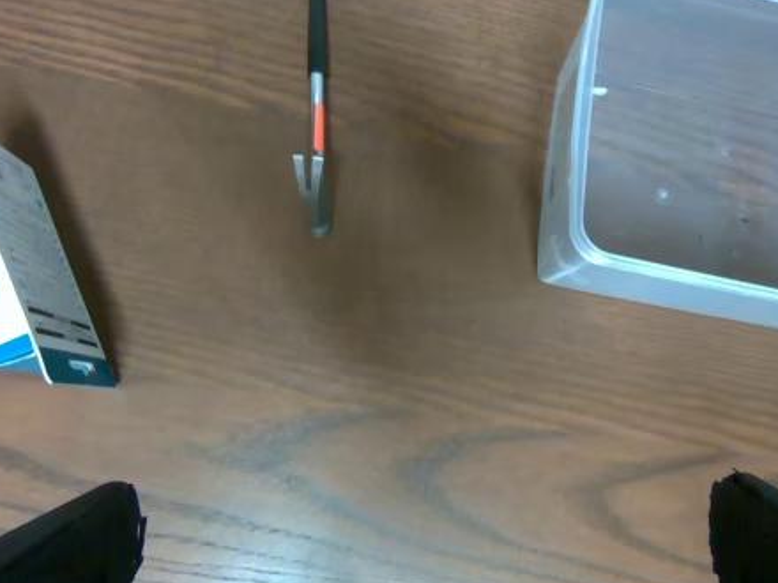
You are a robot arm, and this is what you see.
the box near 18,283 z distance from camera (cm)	27.1
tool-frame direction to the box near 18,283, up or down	down
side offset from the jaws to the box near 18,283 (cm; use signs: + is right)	-19.5
